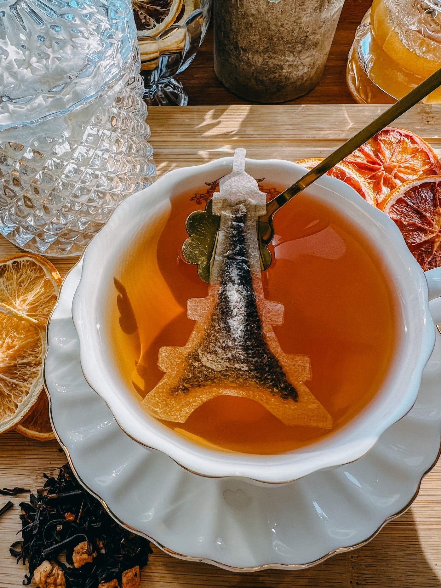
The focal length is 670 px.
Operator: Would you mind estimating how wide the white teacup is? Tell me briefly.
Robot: Close to 9.7 cm.
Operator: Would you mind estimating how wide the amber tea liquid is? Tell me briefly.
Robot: Close to 8.8 cm.
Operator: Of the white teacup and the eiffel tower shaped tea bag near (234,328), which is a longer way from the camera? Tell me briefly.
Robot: Farther: the eiffel tower shaped tea bag
